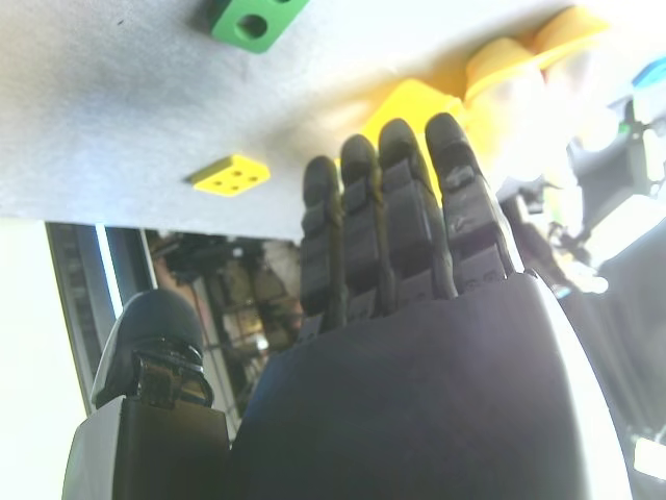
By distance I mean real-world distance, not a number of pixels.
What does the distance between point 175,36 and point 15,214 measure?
0.530 ft

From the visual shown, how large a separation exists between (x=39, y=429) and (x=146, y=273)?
0.179 meters

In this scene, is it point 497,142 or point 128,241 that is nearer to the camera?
point 497,142

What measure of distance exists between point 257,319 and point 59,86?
83.2 cm

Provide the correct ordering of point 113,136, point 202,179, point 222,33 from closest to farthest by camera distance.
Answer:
1. point 222,33
2. point 113,136
3. point 202,179

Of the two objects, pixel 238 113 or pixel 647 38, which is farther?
pixel 647 38

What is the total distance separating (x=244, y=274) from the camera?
3.000 ft

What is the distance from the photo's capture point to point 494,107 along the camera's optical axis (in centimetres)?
18.6

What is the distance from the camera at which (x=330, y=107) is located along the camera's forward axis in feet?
0.661

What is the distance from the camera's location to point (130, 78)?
0.137m

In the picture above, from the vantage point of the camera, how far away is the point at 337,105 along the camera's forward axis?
202 millimetres

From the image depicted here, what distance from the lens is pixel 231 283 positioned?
914mm

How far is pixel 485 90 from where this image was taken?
0.184 m

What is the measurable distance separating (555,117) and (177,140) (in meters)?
0.209

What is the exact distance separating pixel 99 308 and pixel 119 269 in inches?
1.83

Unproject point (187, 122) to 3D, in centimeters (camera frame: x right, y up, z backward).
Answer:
(-8.6, 7.4, -17.5)

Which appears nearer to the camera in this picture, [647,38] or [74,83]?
[74,83]

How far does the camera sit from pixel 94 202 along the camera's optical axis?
21.6 cm

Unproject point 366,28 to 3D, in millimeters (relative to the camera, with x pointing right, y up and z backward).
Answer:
(5, 106, -152)

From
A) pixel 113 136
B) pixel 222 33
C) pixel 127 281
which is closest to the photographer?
pixel 222 33

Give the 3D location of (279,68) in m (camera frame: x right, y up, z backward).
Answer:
(-0.036, 0.092, -0.159)

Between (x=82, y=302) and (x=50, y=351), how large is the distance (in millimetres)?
52

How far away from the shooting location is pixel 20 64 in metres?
0.114
